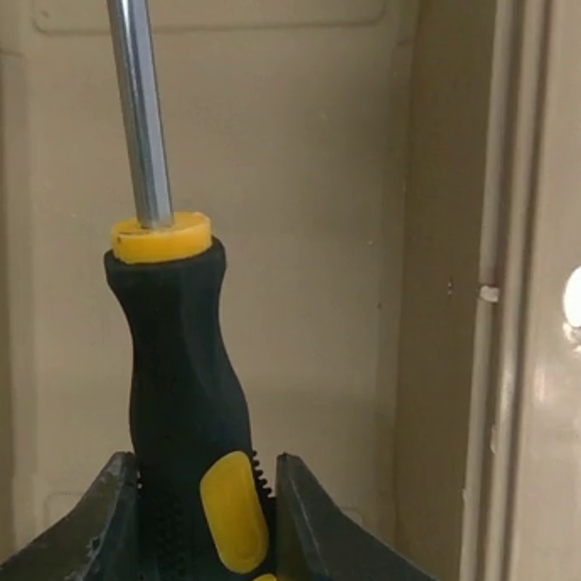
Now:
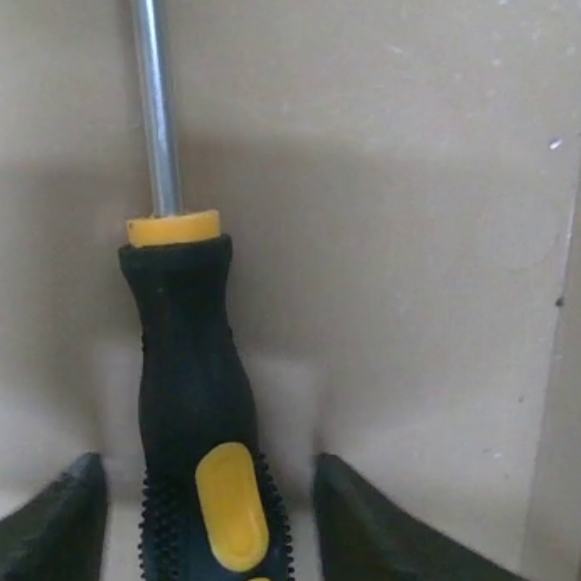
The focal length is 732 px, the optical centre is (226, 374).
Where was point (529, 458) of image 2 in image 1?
[371, 377]
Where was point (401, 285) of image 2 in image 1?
[310, 297]
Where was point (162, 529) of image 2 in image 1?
moved
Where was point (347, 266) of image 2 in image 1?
[288, 289]
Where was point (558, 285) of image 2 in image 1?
[377, 298]
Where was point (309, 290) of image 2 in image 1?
[272, 299]
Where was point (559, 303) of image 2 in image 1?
[379, 307]
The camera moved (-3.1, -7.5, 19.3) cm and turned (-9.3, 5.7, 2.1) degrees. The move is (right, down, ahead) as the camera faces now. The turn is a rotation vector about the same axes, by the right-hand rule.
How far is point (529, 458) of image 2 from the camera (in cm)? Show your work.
In image 1: (371, 377)
Lens distortion: small
Without the rotation = (371, 377) rotated by (9.3, -5.7, -2.1) degrees = (296, 254)
Disparity in x = 296 - 529 = -233 px
Pixels from centre = 296 - 226 = 70 px
Depth = (focal length * move right - pixels from centre * move ahead) / disparity = (732 * (-3.1) - 70 * 19.3) / (-233) = (-2269.2 - 1351) / (-233) = -3620.2 / (-233) = 15.5 cm
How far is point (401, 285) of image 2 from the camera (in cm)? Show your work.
In image 1: (310, 297)
Lens distortion: small
Without the rotation = (310, 297) rotated by (9.3, -5.7, -2.1) degrees = (233, 173)
Disparity in x = 233 - 401 = -168 px
Pixels from centre = 233 - 226 = 7 px
Depth = (focal length * move right - pixels from centre * move ahead) / disparity = (732 * (-3.1) - 7 * 19.3) / (-168) = (-2269.2 - 135.1) / (-168) = -2404.3 / (-168) = 14.3 cm
